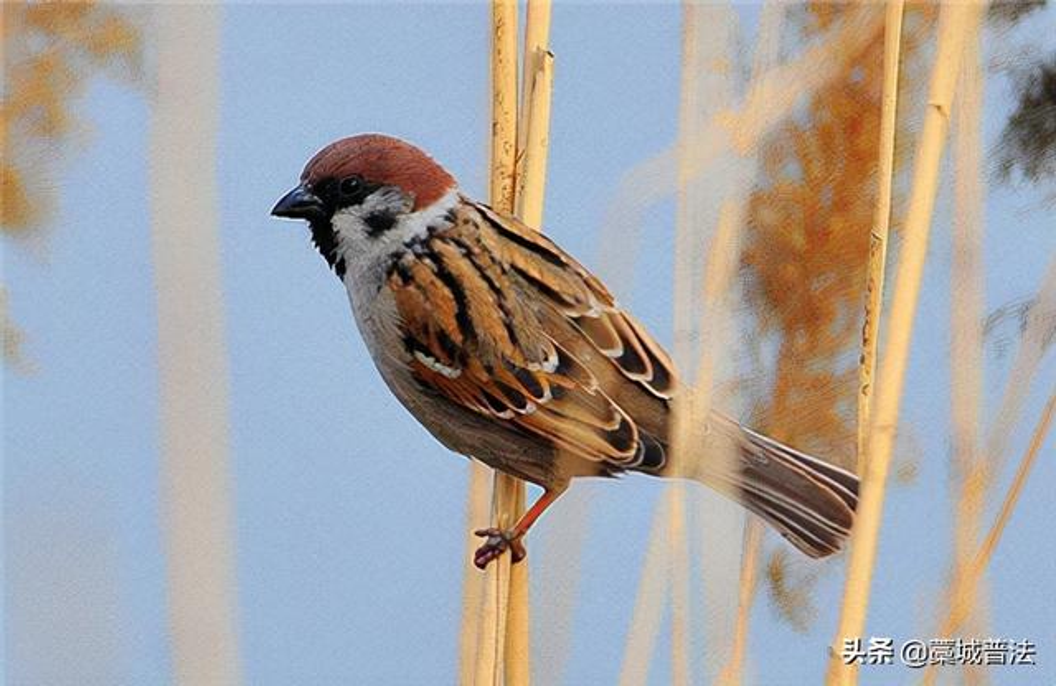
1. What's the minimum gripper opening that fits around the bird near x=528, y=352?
6.4 centimetres
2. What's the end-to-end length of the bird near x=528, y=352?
13.4 centimetres
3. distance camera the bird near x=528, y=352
44.8 centimetres
